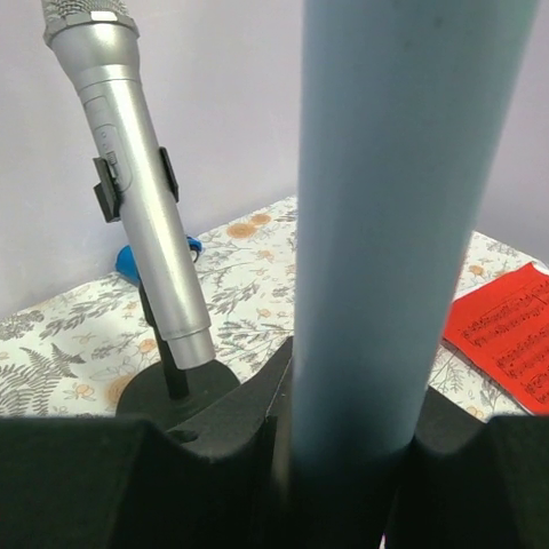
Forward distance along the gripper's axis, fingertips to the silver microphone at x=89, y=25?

18.9 centimeters.

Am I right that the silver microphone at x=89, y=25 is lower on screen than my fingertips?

No.

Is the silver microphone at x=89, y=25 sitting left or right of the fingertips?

left

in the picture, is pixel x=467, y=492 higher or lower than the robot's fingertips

Lower.

